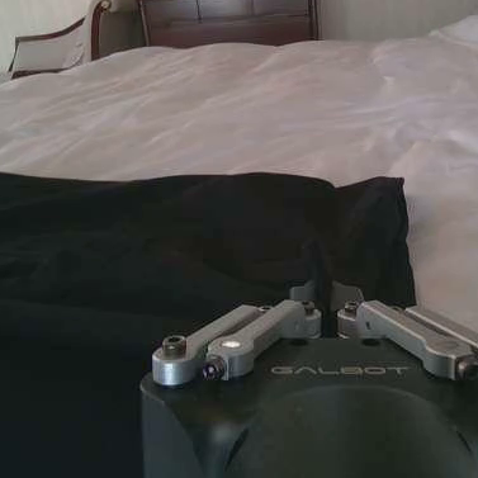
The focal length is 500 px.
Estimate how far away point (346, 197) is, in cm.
39.6
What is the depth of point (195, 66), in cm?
114.1
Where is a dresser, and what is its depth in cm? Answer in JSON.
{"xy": [271, 12], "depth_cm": 313.2}
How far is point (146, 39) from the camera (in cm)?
327.6
